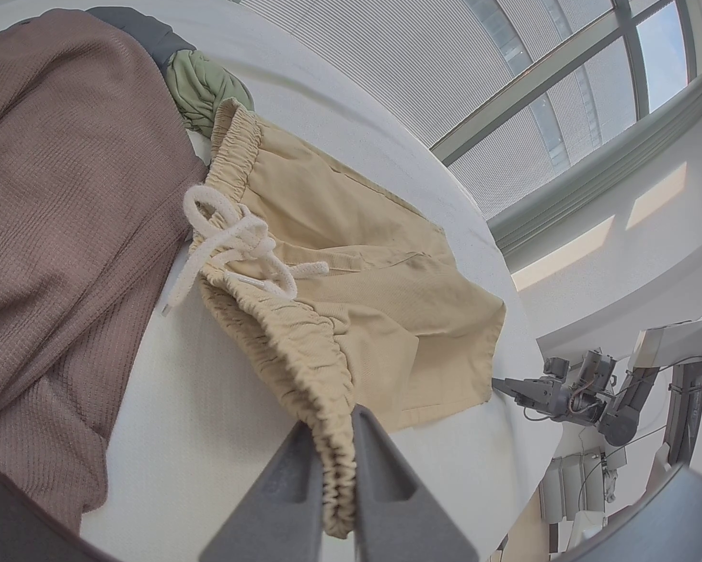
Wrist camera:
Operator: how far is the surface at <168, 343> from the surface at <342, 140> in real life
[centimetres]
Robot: 41.0 centimetres
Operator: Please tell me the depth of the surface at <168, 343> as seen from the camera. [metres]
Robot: 0.116 metres
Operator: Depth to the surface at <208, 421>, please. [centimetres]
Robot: 11.2 centimetres
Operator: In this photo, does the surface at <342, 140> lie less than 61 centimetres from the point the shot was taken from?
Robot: yes
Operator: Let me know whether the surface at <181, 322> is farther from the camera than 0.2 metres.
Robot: no
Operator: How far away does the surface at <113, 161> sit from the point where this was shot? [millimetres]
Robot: 97 millimetres
